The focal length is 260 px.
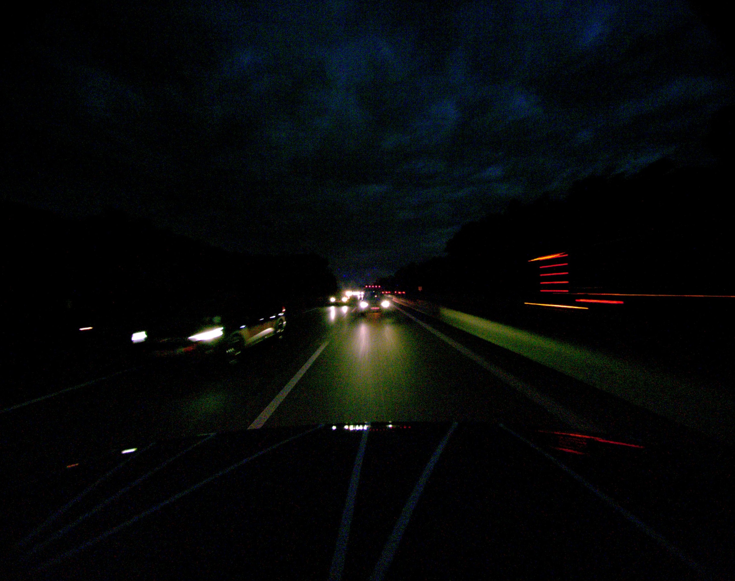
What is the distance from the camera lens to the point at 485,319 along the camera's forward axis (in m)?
7.79

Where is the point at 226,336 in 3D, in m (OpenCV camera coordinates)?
(-2.92, 0.88, 5.29)

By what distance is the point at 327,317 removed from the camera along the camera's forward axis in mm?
16320

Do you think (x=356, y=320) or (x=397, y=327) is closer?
(x=397, y=327)

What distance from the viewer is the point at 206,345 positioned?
5.15 meters

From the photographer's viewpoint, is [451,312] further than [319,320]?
No

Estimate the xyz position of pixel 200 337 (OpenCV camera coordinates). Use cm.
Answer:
(-326, 85, 499)

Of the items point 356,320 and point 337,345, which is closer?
point 337,345

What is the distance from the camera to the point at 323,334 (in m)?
9.99

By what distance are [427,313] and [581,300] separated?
966 cm

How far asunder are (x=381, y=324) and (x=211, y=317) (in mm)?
7899

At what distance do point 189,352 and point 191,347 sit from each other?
0.13 m

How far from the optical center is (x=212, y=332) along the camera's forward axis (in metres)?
5.19

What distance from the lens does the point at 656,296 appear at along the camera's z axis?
463 inches

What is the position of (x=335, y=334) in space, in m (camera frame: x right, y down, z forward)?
(-1.28, 1.58, 9.97)

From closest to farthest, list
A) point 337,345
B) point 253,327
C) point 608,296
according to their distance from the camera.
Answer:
point 253,327 < point 337,345 < point 608,296

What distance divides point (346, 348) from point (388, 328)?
12.6 feet

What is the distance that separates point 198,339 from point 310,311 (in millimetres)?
16875

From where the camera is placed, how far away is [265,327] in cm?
727

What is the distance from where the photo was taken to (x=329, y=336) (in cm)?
960

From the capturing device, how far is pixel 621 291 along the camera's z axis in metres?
13.4

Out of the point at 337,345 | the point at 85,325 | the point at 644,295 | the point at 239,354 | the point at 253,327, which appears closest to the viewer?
the point at 239,354

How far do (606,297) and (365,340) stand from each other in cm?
1701
